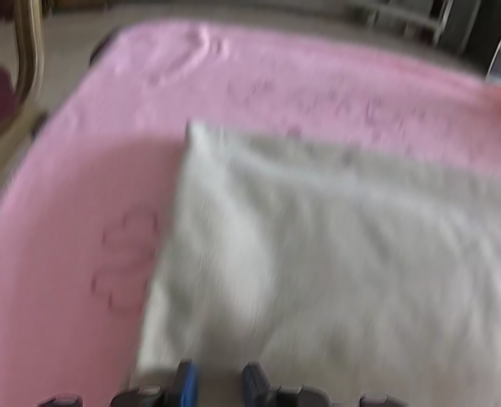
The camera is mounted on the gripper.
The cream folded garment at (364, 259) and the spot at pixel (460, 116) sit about 358 millimeters from each other.
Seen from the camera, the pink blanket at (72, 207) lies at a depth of 238 millimeters.
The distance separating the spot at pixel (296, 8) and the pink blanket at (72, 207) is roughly 2278 millimeters.
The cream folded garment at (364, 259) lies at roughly 203 millimeters from the camera.
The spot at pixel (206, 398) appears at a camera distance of 138 millimeters.
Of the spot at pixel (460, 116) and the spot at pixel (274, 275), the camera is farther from the spot at pixel (460, 116).
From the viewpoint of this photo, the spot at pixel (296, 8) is 2132 millimeters away.
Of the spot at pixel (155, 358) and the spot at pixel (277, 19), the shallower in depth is the spot at pixel (155, 358).
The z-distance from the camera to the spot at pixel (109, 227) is 229 millimeters.
